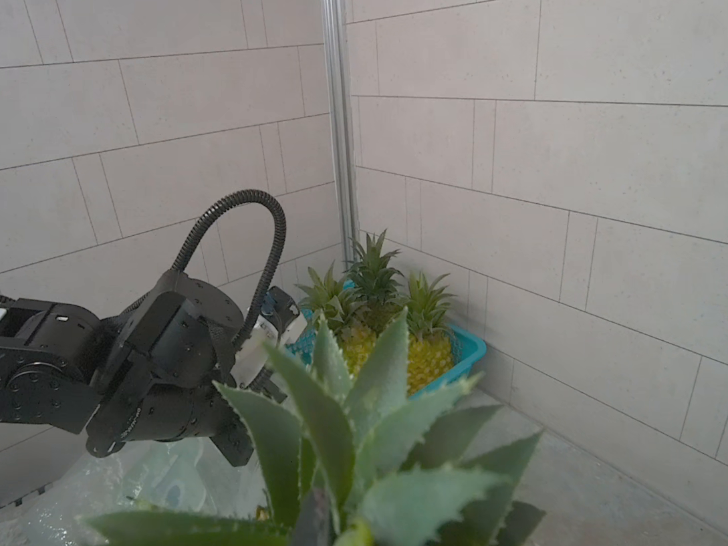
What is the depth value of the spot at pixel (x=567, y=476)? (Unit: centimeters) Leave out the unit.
65.3

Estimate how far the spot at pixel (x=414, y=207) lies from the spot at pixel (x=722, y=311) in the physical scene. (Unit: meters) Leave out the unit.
0.446

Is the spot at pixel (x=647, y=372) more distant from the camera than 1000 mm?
No

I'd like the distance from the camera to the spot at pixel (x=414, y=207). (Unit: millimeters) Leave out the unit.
797

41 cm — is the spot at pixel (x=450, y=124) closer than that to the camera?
No

